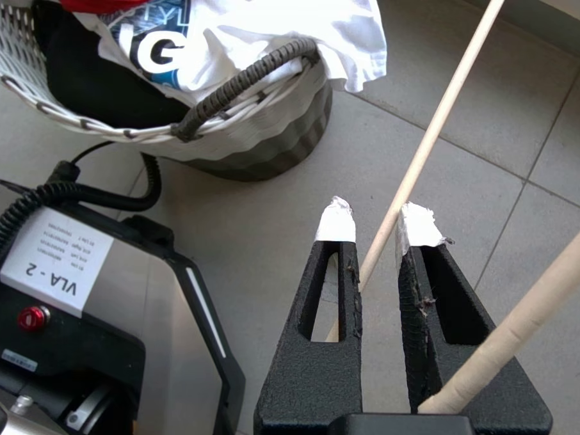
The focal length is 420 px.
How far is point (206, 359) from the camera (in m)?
0.468
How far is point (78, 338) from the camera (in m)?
0.464
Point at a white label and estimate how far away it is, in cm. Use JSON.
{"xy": [58, 253], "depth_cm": 45.7}
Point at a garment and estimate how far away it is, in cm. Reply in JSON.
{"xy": [183, 40], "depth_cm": 36.4}
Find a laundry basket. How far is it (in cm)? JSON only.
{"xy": [243, 138], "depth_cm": 42.0}
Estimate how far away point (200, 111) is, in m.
0.309
